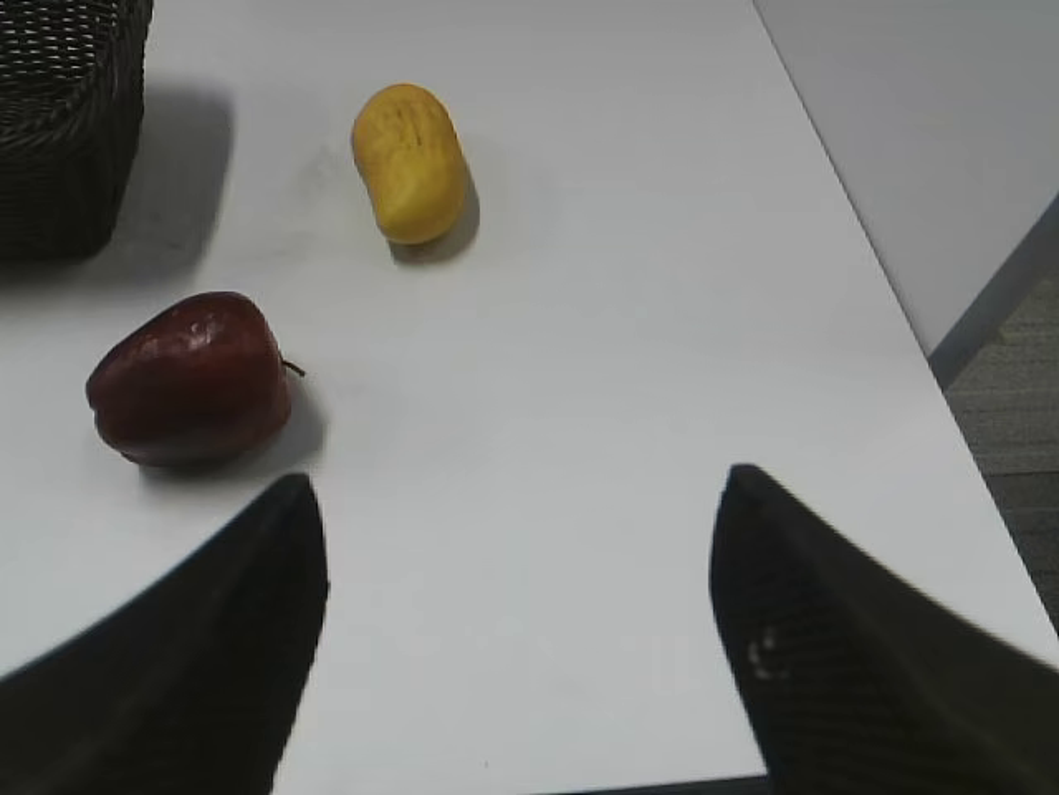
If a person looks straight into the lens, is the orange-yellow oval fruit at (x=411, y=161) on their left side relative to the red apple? yes
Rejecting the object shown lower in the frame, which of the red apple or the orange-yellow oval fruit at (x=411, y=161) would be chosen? the orange-yellow oval fruit
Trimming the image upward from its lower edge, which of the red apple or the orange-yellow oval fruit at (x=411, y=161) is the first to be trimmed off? the red apple
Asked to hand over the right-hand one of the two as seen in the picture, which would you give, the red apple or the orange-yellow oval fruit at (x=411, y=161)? the orange-yellow oval fruit
